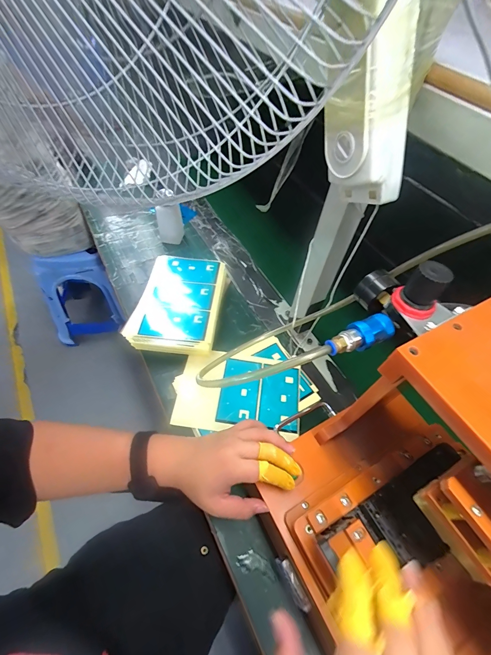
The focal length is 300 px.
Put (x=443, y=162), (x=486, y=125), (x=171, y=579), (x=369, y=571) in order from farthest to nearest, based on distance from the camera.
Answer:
(x=171, y=579) > (x=443, y=162) > (x=486, y=125) > (x=369, y=571)

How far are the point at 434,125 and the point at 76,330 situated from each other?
1.442 meters

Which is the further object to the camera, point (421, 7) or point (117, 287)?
point (117, 287)

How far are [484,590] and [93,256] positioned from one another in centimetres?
124.9

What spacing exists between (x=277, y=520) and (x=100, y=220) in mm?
844

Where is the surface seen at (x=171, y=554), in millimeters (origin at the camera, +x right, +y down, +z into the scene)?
(-114, 351, 456)

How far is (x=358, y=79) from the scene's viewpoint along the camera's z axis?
0.269 metres

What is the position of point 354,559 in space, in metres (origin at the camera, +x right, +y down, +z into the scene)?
(0.074, 0.157, 0.199)

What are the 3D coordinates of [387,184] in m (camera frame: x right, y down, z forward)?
(0.150, -0.150, 0.310)

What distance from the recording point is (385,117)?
280mm

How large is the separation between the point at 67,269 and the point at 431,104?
1.177 m

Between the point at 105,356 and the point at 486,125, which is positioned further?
the point at 105,356

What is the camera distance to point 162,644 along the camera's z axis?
1.320ft

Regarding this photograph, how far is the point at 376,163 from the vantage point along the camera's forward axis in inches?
11.64

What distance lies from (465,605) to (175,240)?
837 mm

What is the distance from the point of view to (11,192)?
2.682 feet

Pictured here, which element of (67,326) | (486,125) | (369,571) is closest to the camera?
(369,571)

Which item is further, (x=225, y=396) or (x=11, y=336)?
(x=11, y=336)

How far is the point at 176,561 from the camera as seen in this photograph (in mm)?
450

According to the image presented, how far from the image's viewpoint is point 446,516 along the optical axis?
0.224 meters

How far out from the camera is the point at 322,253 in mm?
469

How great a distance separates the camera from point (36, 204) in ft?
2.876

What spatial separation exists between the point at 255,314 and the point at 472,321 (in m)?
0.471
